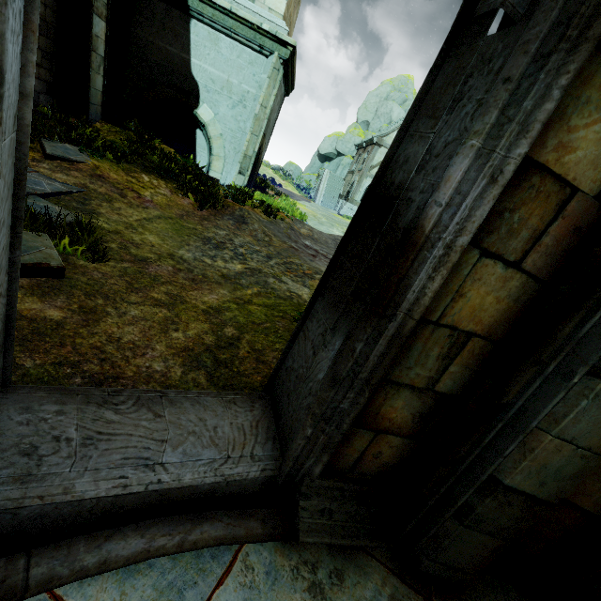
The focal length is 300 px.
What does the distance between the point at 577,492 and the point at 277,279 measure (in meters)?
4.61

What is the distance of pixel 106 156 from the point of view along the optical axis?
6977mm

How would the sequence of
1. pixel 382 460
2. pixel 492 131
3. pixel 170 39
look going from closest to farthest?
1. pixel 492 131
2. pixel 382 460
3. pixel 170 39

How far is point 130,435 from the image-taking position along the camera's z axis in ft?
5.57

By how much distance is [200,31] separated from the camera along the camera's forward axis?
9242 millimetres

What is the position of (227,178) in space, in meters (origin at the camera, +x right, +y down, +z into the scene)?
(-2.63, -4.39, 10.84)

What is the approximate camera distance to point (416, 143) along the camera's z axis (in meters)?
1.55

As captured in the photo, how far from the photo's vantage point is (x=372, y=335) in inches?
61.7

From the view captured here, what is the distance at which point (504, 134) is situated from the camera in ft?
3.90

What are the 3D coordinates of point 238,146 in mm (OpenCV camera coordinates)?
(-2138, -5337, 10445)

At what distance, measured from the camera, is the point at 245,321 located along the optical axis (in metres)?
4.10

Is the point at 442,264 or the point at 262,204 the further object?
the point at 262,204

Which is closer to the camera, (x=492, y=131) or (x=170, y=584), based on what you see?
(x=492, y=131)

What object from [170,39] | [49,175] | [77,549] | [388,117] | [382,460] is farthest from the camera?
[388,117]

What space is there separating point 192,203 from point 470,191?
7.35m

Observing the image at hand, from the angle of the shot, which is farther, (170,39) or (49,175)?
(170,39)

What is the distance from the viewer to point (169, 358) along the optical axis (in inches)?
121

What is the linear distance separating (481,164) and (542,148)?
0.27 metres

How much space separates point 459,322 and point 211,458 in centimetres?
160

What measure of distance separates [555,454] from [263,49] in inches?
469

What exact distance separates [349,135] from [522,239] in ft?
149

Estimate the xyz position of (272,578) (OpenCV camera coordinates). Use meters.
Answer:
(-0.15, 1.49, 1.61)

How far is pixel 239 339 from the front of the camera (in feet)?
12.3
